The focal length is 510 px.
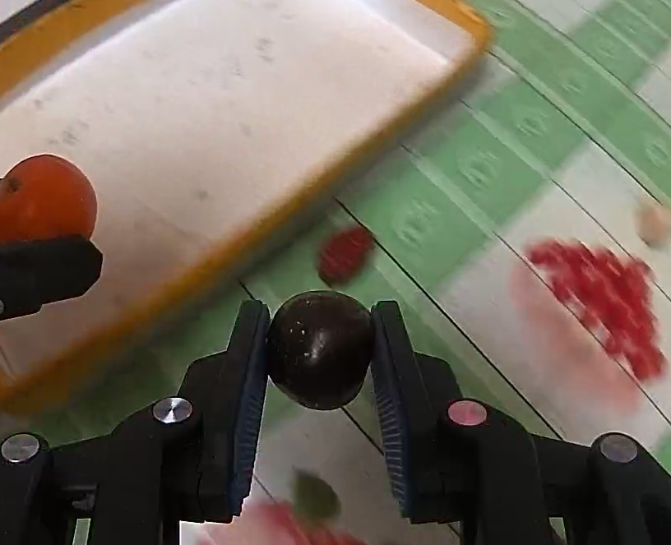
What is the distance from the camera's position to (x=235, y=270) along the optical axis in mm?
197

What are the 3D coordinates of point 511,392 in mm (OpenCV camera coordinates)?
(76, 54, 207)

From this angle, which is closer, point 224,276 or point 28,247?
point 28,247

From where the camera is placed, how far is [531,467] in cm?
7.0

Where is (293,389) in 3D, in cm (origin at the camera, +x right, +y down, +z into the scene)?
(-0.9, 2.7, 11.5)

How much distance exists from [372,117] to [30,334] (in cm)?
20.1

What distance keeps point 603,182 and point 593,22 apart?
5.62 inches

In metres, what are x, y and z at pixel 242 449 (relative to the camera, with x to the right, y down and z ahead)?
(-0.016, 0.031, 0.082)

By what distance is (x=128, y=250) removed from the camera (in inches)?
8.71

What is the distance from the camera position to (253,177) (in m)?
0.238

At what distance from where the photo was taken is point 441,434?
8.1 cm

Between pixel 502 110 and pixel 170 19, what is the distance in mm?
212

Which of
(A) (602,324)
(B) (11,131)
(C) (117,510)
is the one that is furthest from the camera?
(B) (11,131)

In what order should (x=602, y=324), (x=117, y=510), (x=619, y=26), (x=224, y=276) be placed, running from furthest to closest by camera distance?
(x=619, y=26) > (x=602, y=324) > (x=224, y=276) > (x=117, y=510)

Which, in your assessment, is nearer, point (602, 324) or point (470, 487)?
point (470, 487)

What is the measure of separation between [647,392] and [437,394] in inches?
7.02

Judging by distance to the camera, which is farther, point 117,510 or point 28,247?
point 28,247

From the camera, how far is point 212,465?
0.075m

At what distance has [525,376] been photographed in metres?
0.210

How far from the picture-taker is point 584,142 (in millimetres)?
256

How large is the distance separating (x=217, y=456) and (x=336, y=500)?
130 millimetres

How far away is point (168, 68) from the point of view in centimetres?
26.2

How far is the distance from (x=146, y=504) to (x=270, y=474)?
0.137 m
